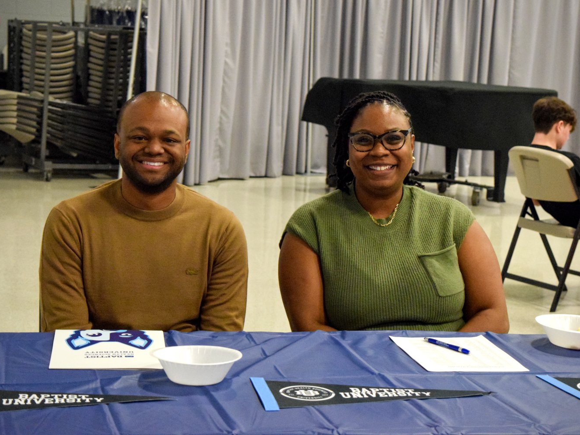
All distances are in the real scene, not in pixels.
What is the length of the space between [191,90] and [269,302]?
11.9ft

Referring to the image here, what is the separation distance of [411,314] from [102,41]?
5932 mm

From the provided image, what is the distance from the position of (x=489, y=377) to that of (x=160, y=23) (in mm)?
5711

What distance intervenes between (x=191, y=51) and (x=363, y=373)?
5.91 metres

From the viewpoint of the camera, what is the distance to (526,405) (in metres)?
1.22

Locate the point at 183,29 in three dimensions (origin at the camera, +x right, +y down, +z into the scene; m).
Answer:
(-0.94, -1.66, 6.73)

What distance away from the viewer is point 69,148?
23.4 ft

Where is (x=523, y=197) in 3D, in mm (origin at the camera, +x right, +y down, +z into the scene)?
(2249, -195, 7343)

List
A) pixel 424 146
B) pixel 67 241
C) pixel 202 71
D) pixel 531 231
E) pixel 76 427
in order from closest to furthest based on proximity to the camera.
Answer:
pixel 76 427
pixel 67 241
pixel 531 231
pixel 202 71
pixel 424 146

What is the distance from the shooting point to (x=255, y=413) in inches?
44.6

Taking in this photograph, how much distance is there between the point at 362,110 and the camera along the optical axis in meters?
1.95

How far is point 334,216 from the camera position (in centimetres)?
192

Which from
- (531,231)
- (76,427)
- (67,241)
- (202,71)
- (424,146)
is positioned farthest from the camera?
(424,146)

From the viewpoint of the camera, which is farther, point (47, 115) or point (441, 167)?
point (441, 167)

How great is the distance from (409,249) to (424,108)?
454 centimetres

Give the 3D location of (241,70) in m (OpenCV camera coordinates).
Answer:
(-0.48, -1.47, 7.60)

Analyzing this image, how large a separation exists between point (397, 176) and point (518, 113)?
4629 millimetres

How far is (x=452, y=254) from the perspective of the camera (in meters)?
1.88

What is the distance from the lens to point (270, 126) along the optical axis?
7.94 m

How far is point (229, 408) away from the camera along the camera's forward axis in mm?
1143

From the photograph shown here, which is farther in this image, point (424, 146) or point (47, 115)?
point (424, 146)

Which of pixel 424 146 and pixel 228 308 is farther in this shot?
pixel 424 146

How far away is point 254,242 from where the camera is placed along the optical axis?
486cm
